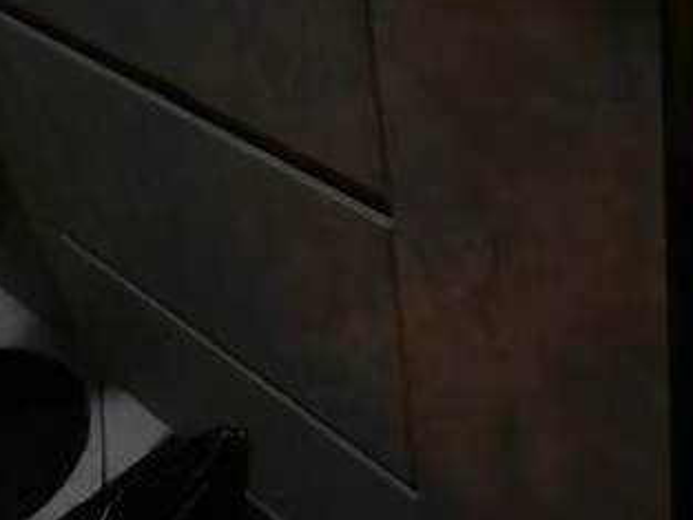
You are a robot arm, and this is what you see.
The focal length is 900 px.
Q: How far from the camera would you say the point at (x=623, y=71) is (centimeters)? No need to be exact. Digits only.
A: 31
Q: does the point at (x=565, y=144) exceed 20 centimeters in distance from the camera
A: yes
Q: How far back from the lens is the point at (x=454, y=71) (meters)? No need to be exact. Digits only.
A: 0.37
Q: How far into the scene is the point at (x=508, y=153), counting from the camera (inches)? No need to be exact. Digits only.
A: 15
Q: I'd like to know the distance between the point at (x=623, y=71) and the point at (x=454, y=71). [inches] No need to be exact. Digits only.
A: 3
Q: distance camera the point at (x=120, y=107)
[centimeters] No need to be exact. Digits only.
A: 65
